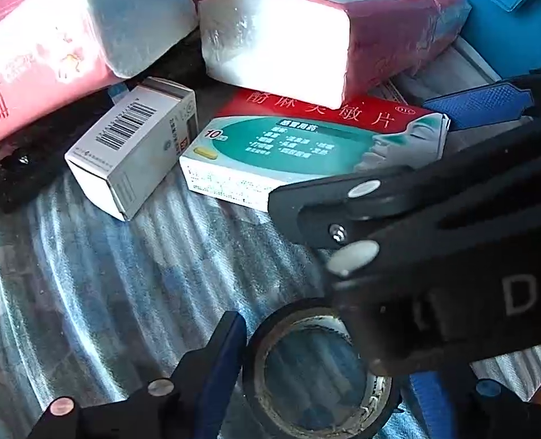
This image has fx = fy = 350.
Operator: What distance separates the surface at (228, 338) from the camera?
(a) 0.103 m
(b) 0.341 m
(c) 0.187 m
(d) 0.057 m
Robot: (a)
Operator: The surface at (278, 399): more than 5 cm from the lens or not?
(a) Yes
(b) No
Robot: (a)
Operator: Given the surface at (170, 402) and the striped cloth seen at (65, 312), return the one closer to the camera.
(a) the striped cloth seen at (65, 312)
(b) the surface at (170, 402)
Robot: (b)
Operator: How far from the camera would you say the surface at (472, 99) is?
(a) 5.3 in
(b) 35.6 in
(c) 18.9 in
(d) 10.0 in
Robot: (a)
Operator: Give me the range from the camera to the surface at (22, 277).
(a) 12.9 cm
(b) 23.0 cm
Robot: (a)
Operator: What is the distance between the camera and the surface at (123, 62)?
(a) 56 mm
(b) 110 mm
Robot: (b)
